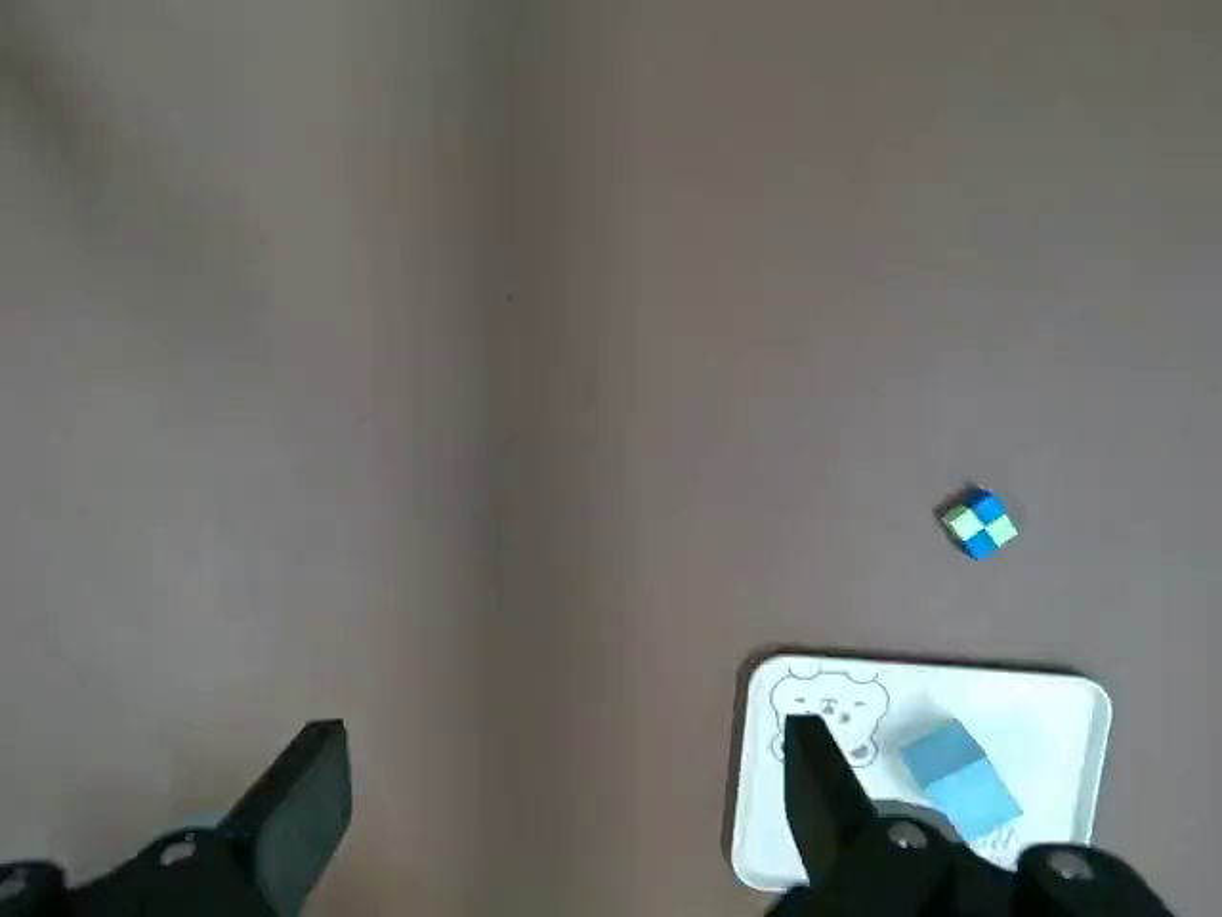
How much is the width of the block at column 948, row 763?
I'd say 5.5 cm.
